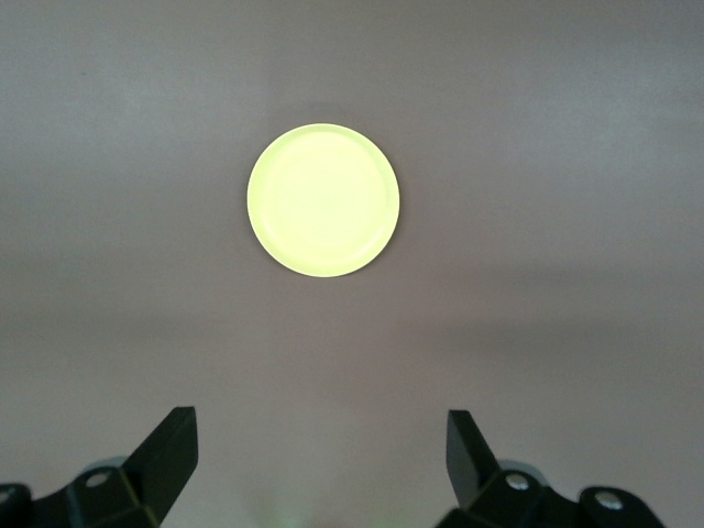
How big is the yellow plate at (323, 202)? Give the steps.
Physical size: about 18.4 cm
Opposite edges: (323, 124), (323, 276)
Size in pixels = 276 - 124 = 152 px
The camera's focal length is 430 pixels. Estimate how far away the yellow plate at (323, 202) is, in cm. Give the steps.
Distance from the camera = focal length * physical size / size in pixels = 430 * 18.4 / 152 = 52.1 cm
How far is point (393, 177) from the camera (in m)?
0.507
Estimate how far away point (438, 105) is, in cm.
50.1
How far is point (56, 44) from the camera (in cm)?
49.4
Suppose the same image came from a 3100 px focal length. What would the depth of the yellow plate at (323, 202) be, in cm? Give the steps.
Distance from the camera = focal length * physical size / size in pixels = 3100 * 18.4 / 152 = 375.3 cm
